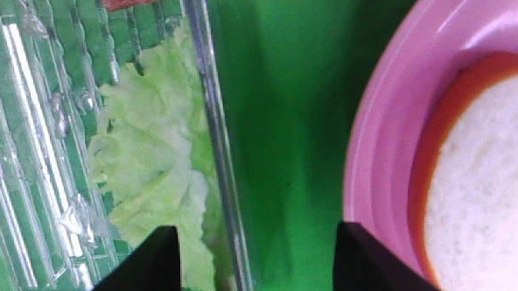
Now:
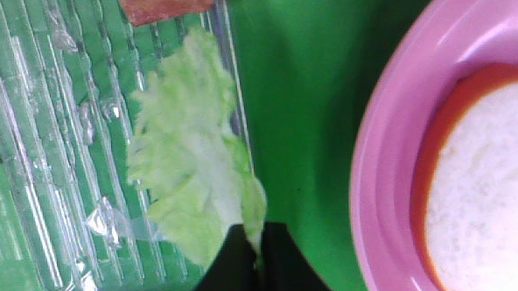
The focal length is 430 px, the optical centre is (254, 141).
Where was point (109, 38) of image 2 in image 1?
[82, 23]
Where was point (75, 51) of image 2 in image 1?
[46, 37]
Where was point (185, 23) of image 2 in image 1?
[163, 9]
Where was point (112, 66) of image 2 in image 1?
[86, 54]
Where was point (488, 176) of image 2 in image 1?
[492, 174]
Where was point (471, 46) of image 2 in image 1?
[472, 35]
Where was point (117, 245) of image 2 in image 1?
[93, 244]
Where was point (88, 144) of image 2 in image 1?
[61, 137]
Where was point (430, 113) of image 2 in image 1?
[430, 105]
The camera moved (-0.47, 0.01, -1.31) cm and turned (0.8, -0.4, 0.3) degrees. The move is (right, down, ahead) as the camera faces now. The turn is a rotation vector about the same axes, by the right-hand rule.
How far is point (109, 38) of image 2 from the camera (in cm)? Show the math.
In image 1: (82, 23)
Lens distortion: small
With the camera's turn undone = (82, 23) rotated by (-0.8, 0.4, -0.3) degrees = (86, 31)
Parallax in x = 86 - 109 = -23 px
Pixels from centre = 86 - 254 = -168 px
Depth = (focal length * move right - pixels from centre * move ahead) / parallax = (430 * (-0.47) - (-168) * (-1.31)) / (-23) = (-202.1 - 220.08) / (-23) = -422.18 / (-23) = 18.4 cm
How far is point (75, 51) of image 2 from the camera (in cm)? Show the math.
In image 1: (46, 37)
Lens distortion: small
With the camera's turn undone = (46, 37) rotated by (-0.8, 0.4, -0.3) degrees = (50, 45)
Parallax in x = 50 - 75 = -25 px
Pixels from centre = 50 - 254 = -204 px
Depth = (focal length * move right - pixels from centre * move ahead) / parallax = (430 * (-0.47) - (-204) * (-1.31)) / (-25) = (-202.1 - 267.24) / (-25) = -469.34 / (-25) = 18.8 cm
